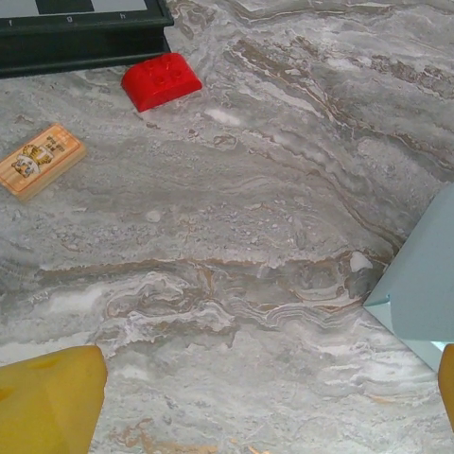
**Question:** Required end-effector translation to the red block @ <160, 80> (inches)? Number only. Positive means right and down and forward.
**Answer:** -3.7, -1.9, 10.5

**Question:** Check whether the small orange printed tile @ <38, 161> sits less than 20 inches away from the jaw tips.
**Answer:** yep

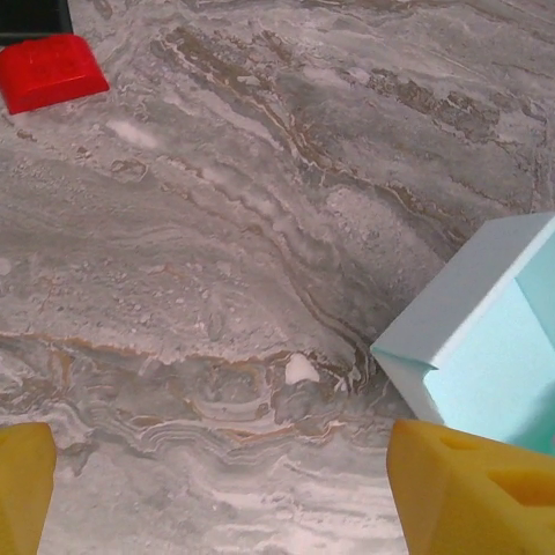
**Question:** Required end-effector translation to the red block @ <50, 72> (inches)? Number only. Positive means right and down and forward.
**Answer:** -4.0, -2.6, 8.8

